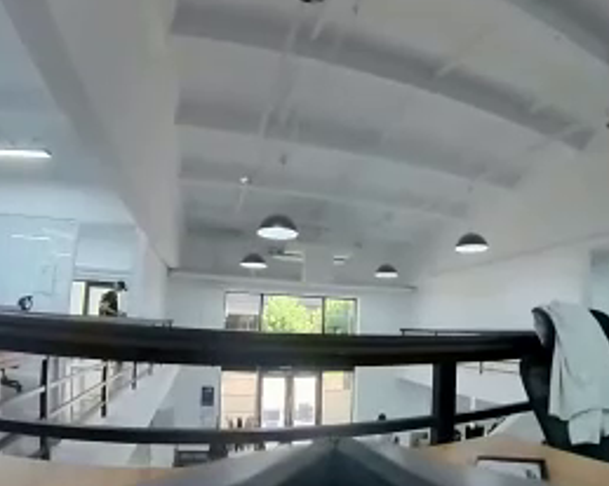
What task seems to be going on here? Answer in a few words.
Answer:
No clear task is visible
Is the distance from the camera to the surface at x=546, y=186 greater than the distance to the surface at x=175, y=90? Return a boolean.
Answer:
True
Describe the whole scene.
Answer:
This is a view from an upper level of a bright, white-walled building with a high ceiling and hanging dome lamps. A dark railing crosses the view, with a chair with a pale cloth over it on the right. Beyond the railing, tall windows and glass doors at the far end show greenery outside, and a person is visible on the left.
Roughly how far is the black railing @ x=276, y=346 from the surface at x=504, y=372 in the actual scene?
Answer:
501 centimeters.
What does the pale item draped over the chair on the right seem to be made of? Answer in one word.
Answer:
Fabric
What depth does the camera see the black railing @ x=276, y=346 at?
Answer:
77 centimeters.
